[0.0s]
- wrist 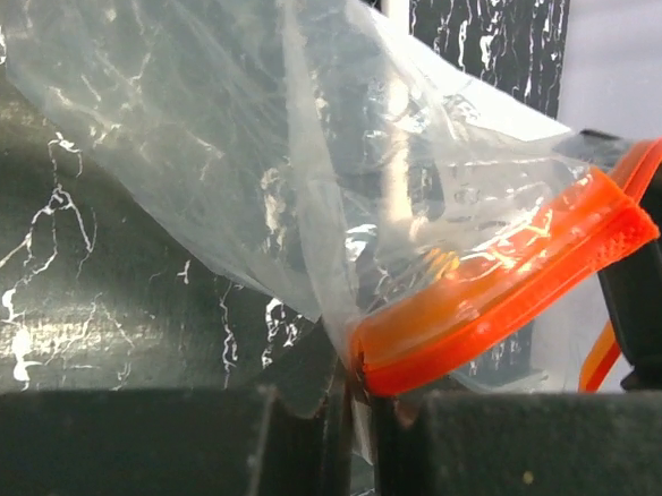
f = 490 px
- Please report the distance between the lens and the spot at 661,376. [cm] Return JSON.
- {"estimate_cm": 14}
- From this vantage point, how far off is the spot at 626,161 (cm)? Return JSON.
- {"estimate_cm": 13}
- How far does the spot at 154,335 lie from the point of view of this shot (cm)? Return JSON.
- {"estimate_cm": 33}
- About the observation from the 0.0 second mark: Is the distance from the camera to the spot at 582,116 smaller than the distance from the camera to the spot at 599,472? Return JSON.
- {"estimate": false}
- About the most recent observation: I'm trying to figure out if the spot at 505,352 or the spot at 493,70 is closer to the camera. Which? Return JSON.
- {"estimate": "spot at 493,70"}
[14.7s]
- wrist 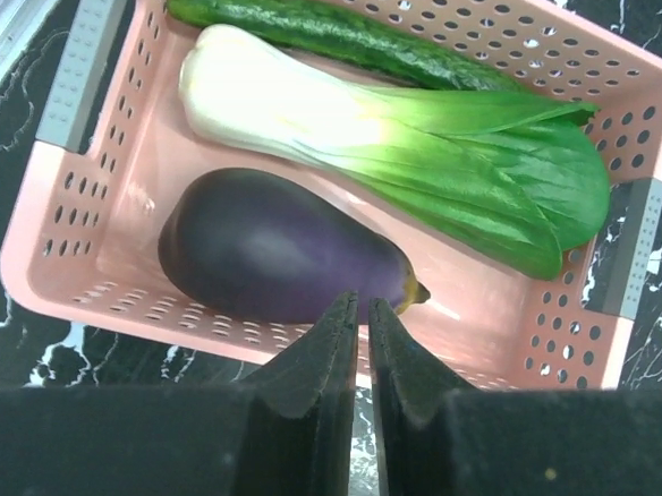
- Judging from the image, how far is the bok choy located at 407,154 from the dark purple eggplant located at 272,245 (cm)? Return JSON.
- {"estimate_cm": 8}
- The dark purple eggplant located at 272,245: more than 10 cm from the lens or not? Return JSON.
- {"estimate": true}
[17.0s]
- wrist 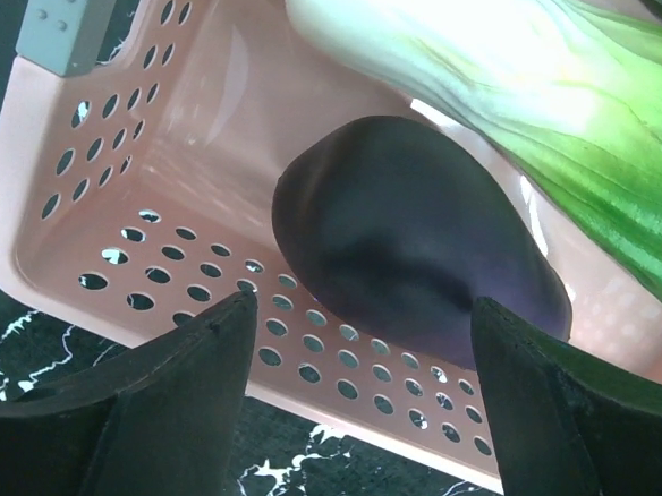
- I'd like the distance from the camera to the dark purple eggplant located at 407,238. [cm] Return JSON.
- {"estimate_cm": 15}
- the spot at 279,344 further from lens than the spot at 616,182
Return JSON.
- {"estimate": true}
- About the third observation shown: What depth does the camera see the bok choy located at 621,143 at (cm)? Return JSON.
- {"estimate_cm": 14}
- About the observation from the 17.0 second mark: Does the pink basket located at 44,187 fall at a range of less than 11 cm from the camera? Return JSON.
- {"estimate": false}
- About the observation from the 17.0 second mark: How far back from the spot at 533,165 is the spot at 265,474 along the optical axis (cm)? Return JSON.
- {"estimate_cm": 13}
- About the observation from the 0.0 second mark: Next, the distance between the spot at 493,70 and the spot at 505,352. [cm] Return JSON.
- {"estimate_cm": 40}
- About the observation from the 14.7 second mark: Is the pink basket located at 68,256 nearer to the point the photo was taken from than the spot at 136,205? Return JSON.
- {"estimate": true}
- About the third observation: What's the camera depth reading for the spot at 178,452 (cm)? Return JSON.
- {"estimate_cm": 9}
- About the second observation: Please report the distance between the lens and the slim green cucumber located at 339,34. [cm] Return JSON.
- {"estimate_cm": 27}
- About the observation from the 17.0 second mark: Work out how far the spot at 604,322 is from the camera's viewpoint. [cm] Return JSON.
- {"estimate_cm": 24}
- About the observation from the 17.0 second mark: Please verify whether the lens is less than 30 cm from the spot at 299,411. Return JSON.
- {"estimate": true}
